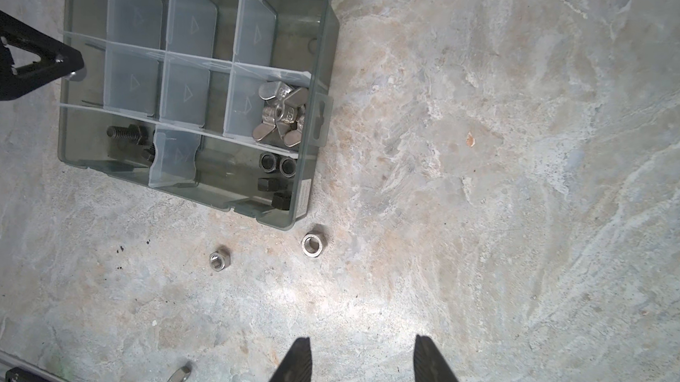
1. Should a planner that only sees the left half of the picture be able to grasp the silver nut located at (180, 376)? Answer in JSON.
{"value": "yes"}
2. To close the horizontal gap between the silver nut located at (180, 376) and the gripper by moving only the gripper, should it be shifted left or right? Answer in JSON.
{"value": "left"}
